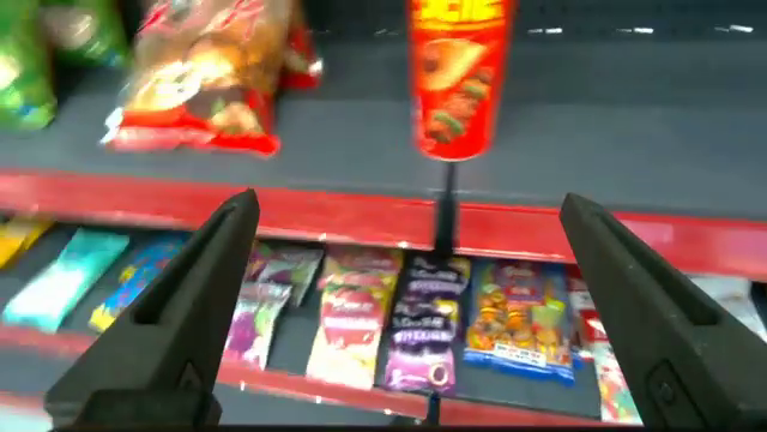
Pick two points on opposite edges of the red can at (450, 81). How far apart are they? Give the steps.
Actual span: about 6.5 cm
Edges: (412, 81), (501, 81)
Span in pixels = 501 - 412 = 89 px
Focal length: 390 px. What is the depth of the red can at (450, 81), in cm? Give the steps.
Depth = focal length * actual span / span in pixels = 390 * 6.5 / 89 = 28.5 cm
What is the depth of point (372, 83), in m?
0.44
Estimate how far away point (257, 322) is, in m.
0.76
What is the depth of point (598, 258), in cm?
10.5
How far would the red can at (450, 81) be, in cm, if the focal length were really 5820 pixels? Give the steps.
Depth = focal length * actual span / span in pixels = 5820 * 6.5 / 89 = 425.1 cm
